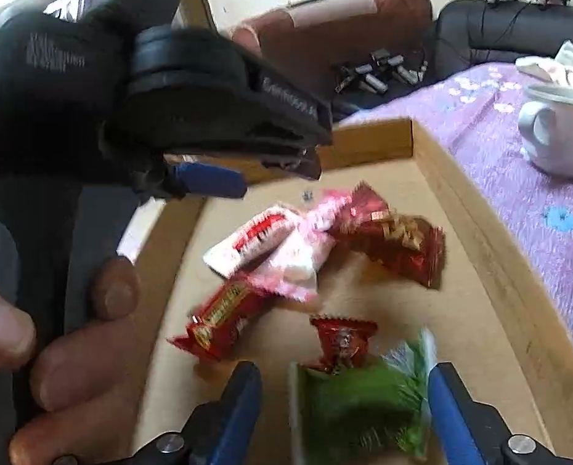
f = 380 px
Looking at this photo, what's the depth of the green snack (inches)? It may not be in the frame, in which case answer "null".
4.7
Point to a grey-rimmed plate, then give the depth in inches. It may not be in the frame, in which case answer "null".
null
